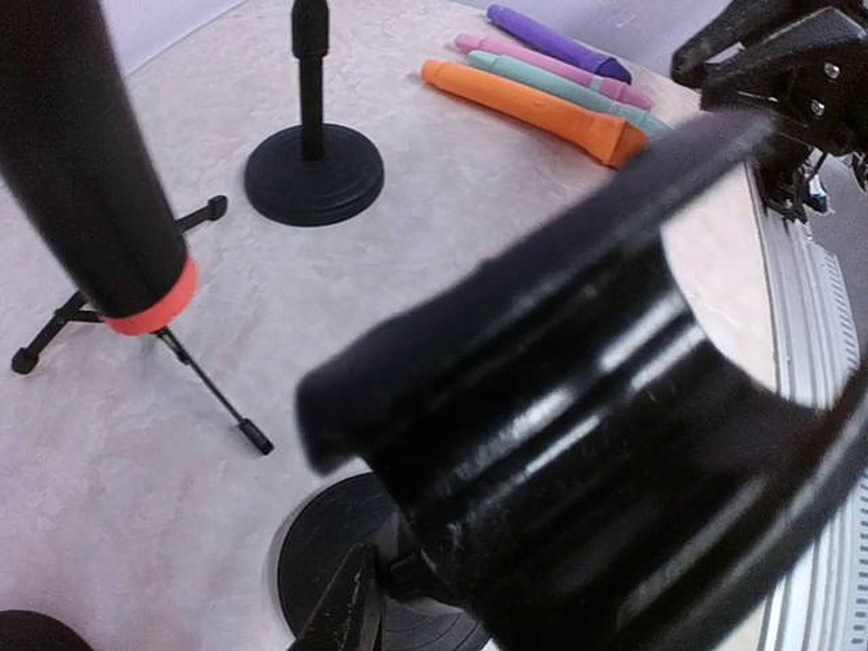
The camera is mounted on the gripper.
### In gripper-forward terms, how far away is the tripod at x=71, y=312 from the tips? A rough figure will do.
about 14 cm

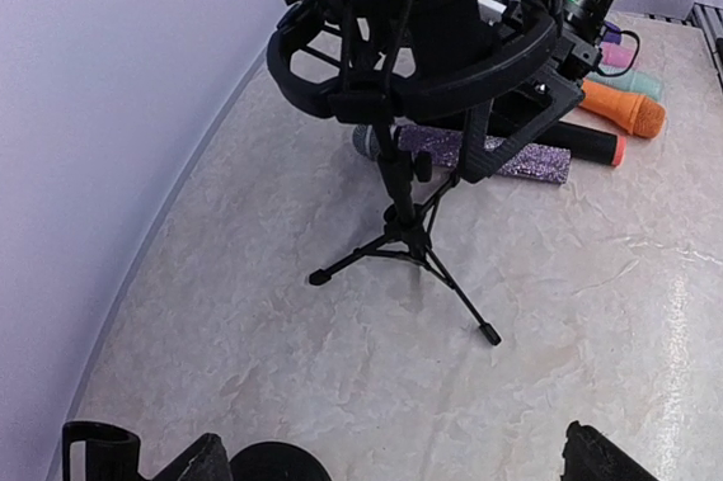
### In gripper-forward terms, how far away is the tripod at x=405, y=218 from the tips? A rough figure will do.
about 27 cm

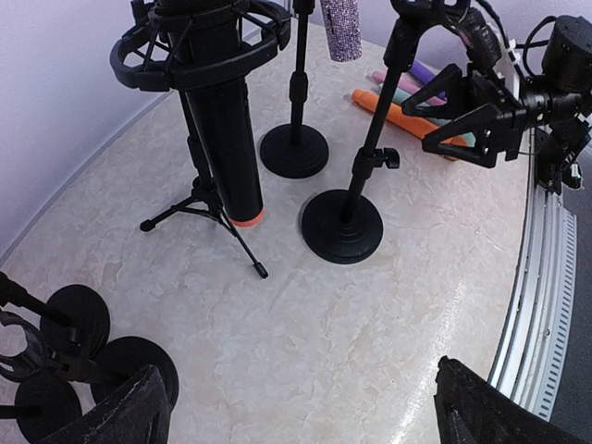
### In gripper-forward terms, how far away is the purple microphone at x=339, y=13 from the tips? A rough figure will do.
about 29 cm

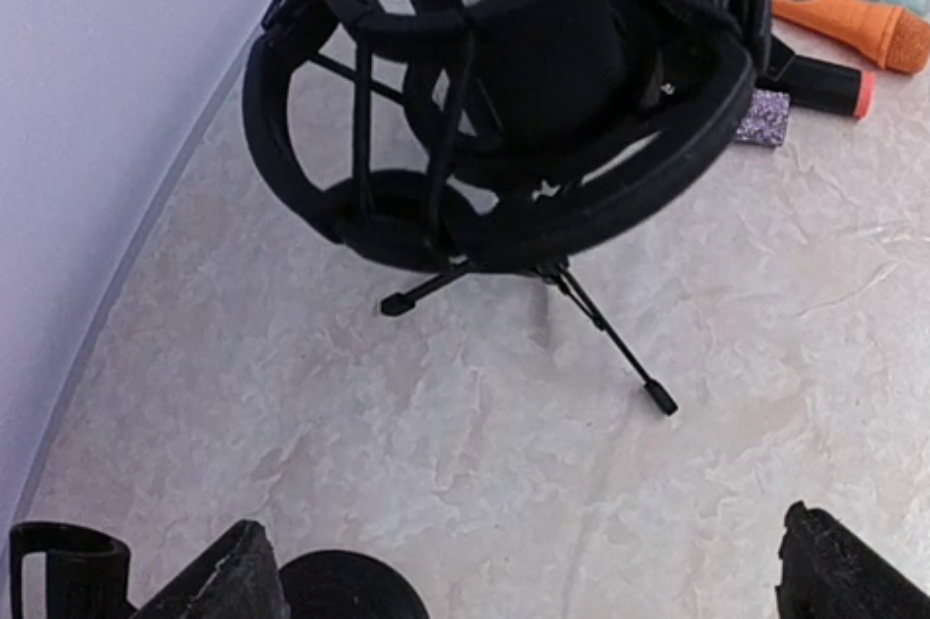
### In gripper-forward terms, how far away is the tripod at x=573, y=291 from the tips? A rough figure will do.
about 29 cm

